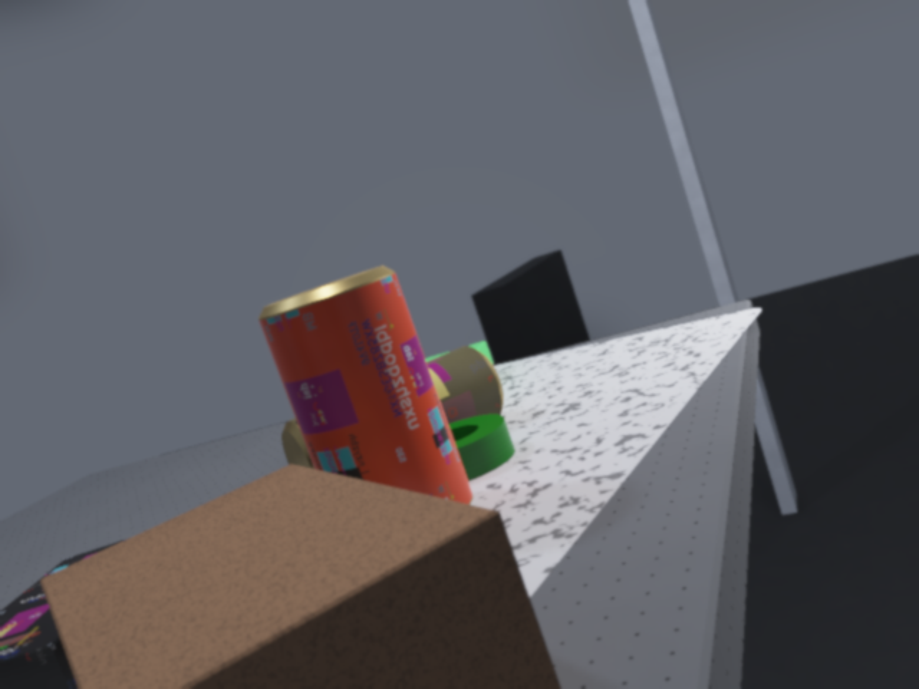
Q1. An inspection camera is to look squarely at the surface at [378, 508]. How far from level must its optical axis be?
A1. 90°

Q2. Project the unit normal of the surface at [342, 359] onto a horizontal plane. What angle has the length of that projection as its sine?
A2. 90°

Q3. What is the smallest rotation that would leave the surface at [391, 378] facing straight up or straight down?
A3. 90°

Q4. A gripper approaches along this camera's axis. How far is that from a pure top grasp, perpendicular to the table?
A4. 82°

